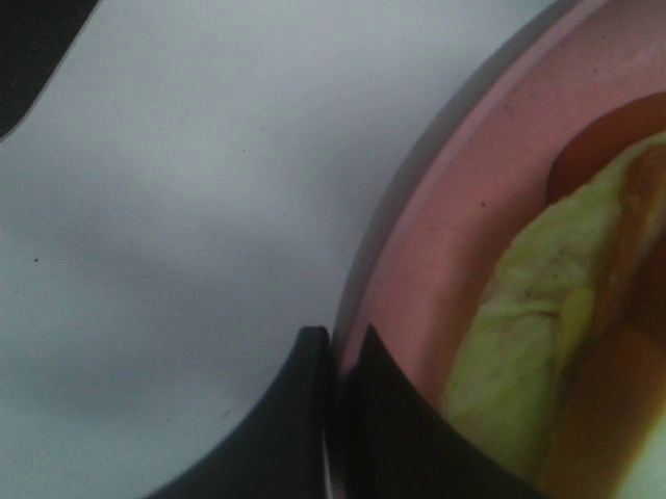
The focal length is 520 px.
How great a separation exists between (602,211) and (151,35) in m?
0.16

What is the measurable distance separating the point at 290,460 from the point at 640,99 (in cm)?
10.8

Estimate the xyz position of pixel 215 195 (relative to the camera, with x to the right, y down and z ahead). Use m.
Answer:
(-0.048, -0.013, 0.213)

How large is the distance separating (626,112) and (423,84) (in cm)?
11.5

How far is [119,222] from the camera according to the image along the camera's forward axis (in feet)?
0.68

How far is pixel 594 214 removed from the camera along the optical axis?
0.392ft

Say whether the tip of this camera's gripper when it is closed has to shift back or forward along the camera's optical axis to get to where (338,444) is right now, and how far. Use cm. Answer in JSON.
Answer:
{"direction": "back", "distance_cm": 2.2}

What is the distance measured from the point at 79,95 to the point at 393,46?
0.12 m

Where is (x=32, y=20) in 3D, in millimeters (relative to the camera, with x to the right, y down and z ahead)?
(-101, -70, 177)

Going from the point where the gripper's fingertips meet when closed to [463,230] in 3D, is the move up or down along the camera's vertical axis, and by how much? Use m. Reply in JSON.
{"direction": "up", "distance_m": 0.031}

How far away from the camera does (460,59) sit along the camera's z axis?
227mm

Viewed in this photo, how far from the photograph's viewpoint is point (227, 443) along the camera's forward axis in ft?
0.24

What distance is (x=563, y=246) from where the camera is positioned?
0.395 ft

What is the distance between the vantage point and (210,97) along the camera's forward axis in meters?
0.20

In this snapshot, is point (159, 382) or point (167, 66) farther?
point (159, 382)

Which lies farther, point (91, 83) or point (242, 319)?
point (242, 319)

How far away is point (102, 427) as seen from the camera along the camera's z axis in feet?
0.74

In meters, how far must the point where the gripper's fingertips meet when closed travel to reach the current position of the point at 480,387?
0.04

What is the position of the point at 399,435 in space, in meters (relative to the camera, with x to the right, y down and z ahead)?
(0.009, 0.029, 0.074)

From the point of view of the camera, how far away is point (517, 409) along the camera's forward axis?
124 mm

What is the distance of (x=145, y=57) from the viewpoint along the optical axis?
0.623 ft

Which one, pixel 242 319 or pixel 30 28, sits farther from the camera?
pixel 242 319

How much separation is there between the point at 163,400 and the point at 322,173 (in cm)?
12.3

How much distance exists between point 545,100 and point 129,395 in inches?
7.96

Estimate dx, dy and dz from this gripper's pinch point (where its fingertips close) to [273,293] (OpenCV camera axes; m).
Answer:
(-0.027, -0.002, 0.112)
